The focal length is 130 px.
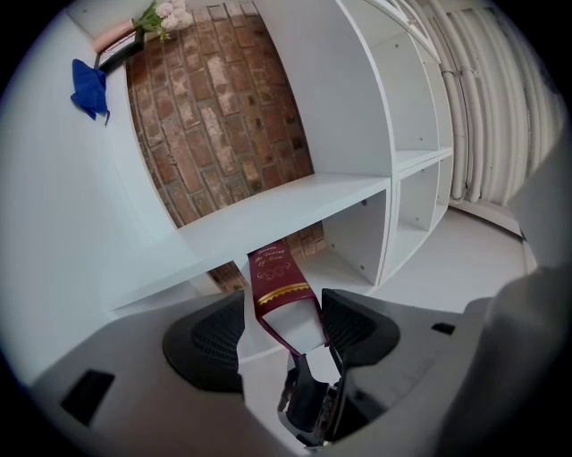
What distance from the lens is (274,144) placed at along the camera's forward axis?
0.37m

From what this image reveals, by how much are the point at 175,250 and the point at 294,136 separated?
0.44 m

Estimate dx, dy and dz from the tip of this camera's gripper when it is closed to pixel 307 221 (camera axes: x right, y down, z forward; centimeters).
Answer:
(1.5, -5.9, 3.6)

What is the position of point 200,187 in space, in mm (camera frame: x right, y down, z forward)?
(-246, -114, 343)

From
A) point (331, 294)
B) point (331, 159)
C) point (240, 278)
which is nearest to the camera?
point (331, 294)

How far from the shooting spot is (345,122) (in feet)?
0.65

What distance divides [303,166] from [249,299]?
467mm

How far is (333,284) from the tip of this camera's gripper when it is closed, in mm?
279

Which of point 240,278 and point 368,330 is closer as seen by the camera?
point 368,330

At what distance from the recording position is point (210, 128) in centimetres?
29.6

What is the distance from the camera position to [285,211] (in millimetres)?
167

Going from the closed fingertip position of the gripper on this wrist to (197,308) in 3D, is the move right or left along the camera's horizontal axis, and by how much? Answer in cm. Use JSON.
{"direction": "left", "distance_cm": 5.2}

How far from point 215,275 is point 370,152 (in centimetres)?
57.1

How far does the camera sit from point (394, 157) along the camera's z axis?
161mm

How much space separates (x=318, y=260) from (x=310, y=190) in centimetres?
28.0

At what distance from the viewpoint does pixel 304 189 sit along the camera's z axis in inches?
9.35

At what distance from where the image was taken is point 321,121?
252 millimetres

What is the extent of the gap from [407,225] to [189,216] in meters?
0.77

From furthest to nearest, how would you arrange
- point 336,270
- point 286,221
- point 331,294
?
point 336,270, point 286,221, point 331,294

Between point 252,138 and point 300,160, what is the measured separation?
168 millimetres

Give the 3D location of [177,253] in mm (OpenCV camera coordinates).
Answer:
(-148, 36, 153)

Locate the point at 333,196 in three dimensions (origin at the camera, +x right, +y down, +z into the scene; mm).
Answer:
(62, -39, 166)

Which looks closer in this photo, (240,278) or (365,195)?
(365,195)

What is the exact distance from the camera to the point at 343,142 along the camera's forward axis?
22.9cm

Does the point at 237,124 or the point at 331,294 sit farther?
the point at 237,124

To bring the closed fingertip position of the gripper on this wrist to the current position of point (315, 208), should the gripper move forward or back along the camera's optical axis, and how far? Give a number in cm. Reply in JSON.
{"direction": "forward", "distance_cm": 4.1}

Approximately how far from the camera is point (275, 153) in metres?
0.39
